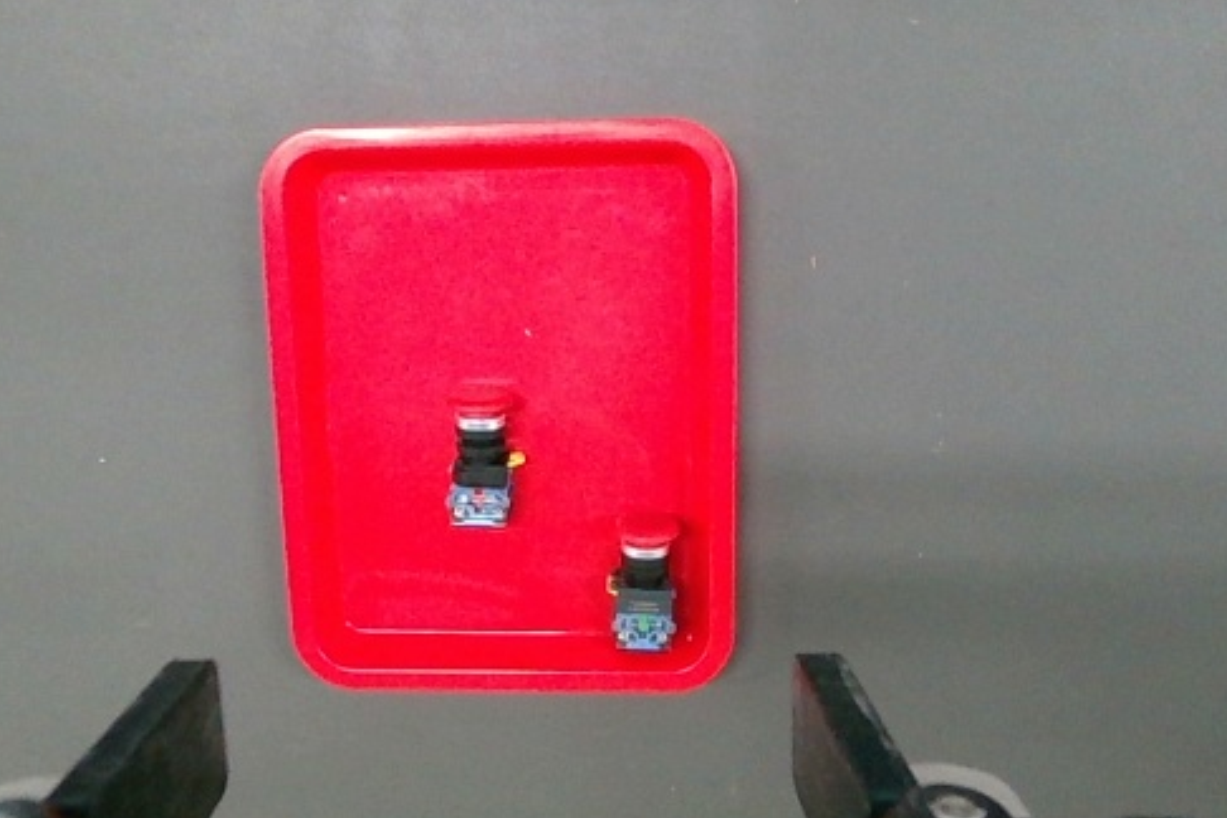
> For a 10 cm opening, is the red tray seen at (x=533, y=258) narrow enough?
no
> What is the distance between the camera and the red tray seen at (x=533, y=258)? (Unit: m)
0.571 m, roughly.
